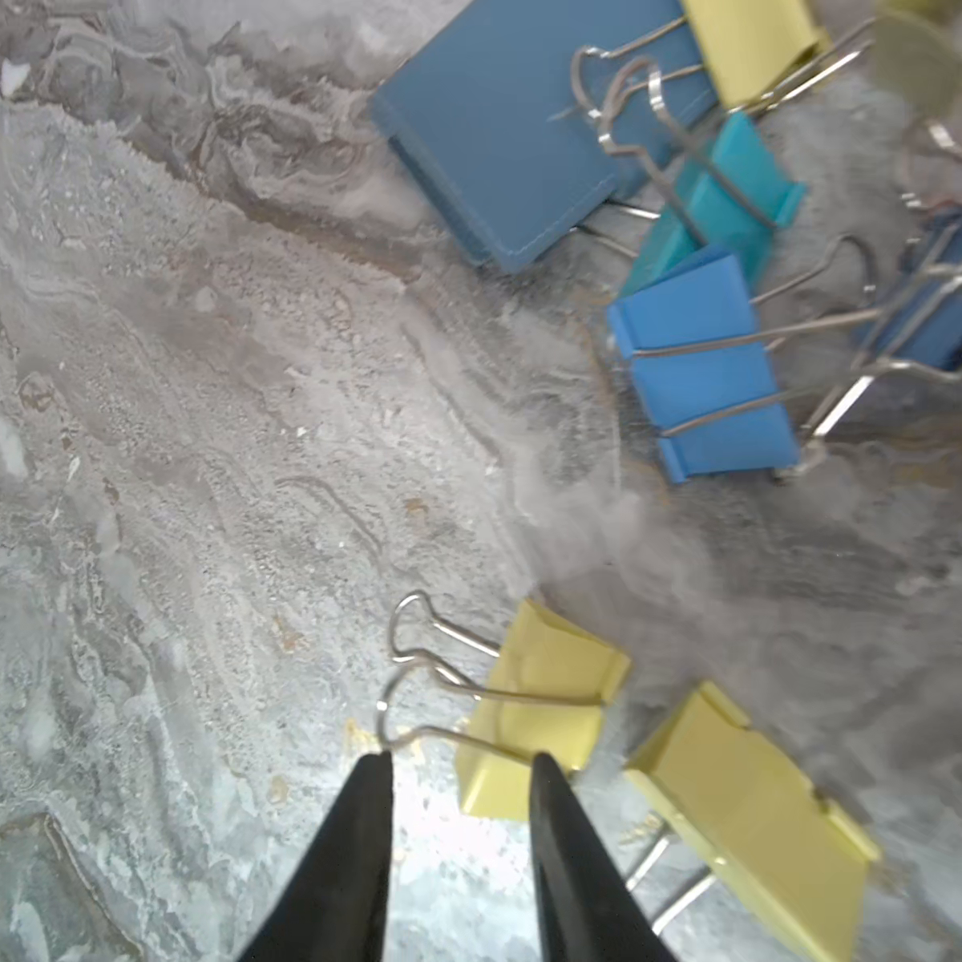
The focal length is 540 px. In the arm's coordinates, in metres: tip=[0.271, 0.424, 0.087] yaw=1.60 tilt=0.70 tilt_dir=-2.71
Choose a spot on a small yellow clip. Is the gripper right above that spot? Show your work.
Small yellow clip: pixel (543, 717)
Where the gripper would land: (518, 717)
Error right in the picture ~ 0.006 m
Error up in the picture ~ 0.000 m
Picture right, in the arm's axes = (cos(yaw), sin(yaw)) = (cos(1.60), sin(1.60)) = (-0.029, 1.000)
Picture up, in the arm's axes = (-sin(yaw), cos(yaw)) = (-1.000, -0.029)
Move = error right * picture right + error up * picture up = 0.006 * (-0.029, 1.000) + 0.000 * (-1.000, -0.029) = (0.000, 0.006) m
New position = tip + move = (0.271, 0.424) + (0.000, 0.006) = (0.271, 0.430) m
Length of the move = sqrt(0.000**2 + 0.006**2) = 0.006 m
Lined up (within 0.02 m)? 0.006 < 0.02, so yes
